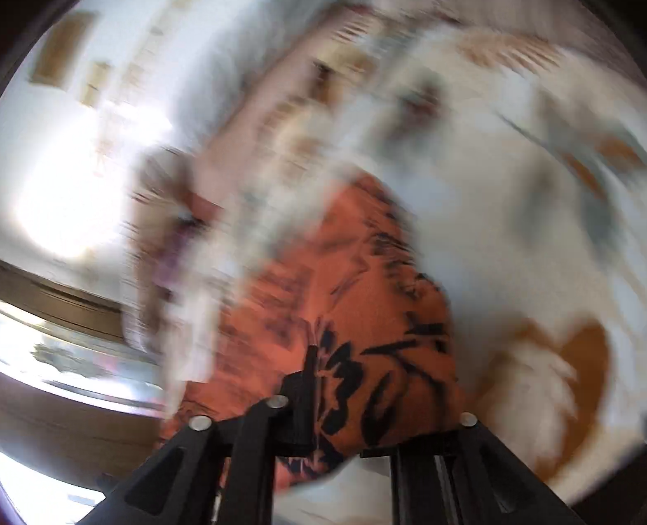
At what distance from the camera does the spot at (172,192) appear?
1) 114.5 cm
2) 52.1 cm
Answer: 2)
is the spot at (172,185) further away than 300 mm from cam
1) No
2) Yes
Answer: 2)
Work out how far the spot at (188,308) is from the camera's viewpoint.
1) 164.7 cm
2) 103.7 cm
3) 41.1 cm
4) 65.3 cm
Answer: 4)
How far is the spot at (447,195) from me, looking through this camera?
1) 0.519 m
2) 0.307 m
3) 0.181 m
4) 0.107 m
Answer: 3)
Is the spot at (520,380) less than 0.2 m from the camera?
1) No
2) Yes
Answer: 2)
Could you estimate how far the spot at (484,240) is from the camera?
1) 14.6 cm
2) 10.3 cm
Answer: 1)
